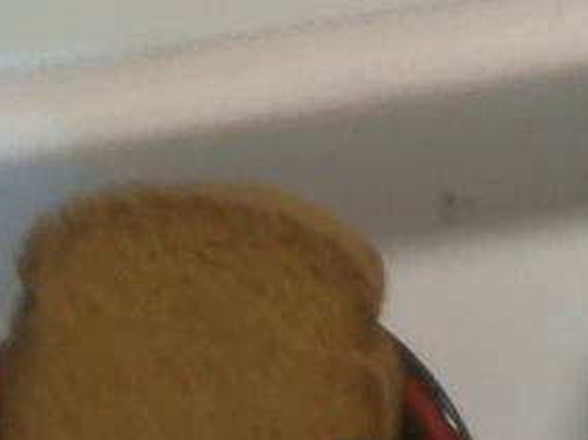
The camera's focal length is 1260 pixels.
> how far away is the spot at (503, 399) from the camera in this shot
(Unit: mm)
365
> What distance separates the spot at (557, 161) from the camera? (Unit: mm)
379
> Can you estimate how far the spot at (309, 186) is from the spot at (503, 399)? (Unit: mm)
88
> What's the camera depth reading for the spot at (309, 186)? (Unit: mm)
388
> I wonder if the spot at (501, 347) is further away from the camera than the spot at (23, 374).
yes
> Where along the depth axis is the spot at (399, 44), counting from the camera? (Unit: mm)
288
